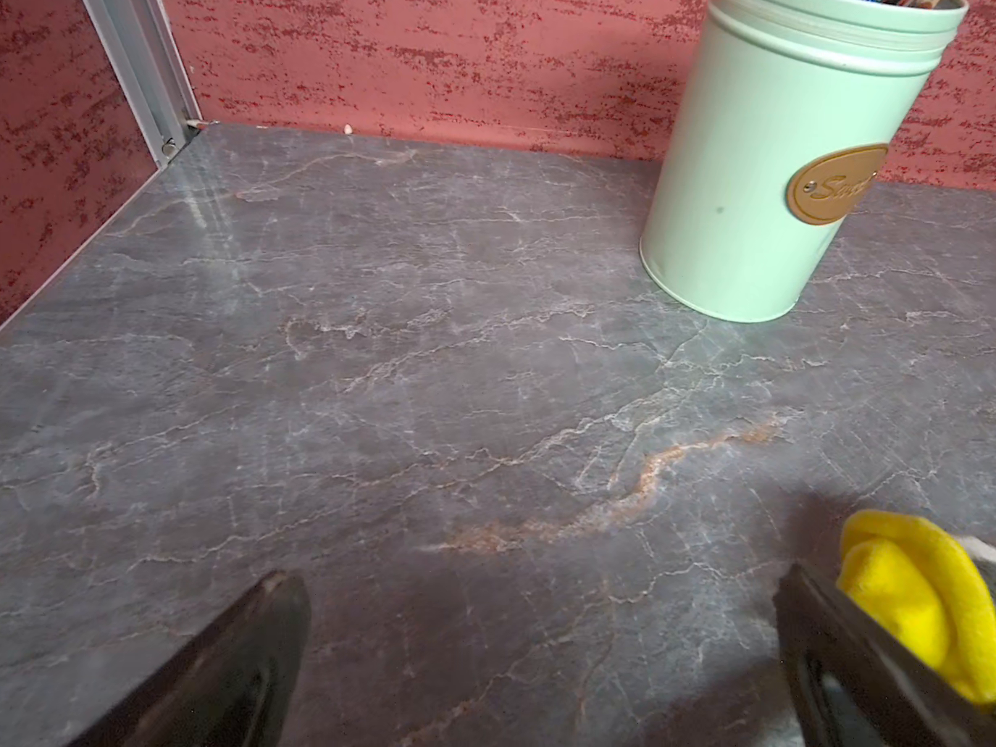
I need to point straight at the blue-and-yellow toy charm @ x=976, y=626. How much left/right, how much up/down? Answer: About 12.6 centimetres to the right and 5.1 centimetres down.
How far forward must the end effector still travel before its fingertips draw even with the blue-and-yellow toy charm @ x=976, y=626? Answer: 2.5 centimetres ahead.
